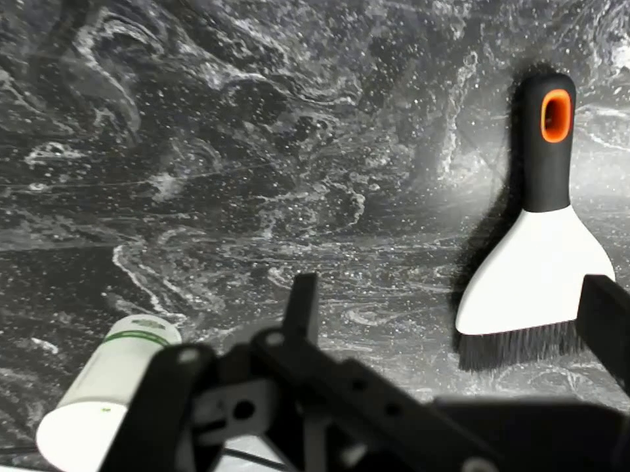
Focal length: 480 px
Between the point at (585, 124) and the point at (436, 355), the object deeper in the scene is the point at (436, 355).
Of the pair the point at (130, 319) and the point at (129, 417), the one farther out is the point at (130, 319).
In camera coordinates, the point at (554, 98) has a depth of 12.9 inches.
